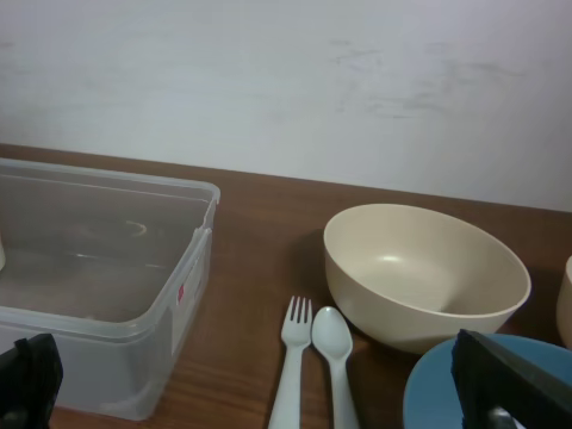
To point the jaws dead-on at the blue bowl at (431, 403), how much should they move horizontally and vertically in the gripper's own frame in m? Leave out the unit. Count right and up as positive.
=> (0.109, -0.126)
Left/right offset of the fork with respect to the end effector in m? Leave out the unit. Positive means right.
=> 0.041
Along the gripper's pointing direction, how far is the fingertip plane from the blue bowl at (431, 403) in m? Leave out the unit.
=> 0.089
For the container at (100, 280), what's the left/right correction for the gripper in m? Leave out the unit. Count right as positive.
=> -0.146
How far away does the fork sit from the point where this was shot in m? Leave out the unit.
=> 0.329
What is the depth gap between the gripper fingertips and the container at (100, 280), along the approach direction only in m? Leave out the unit.
=> 0.247
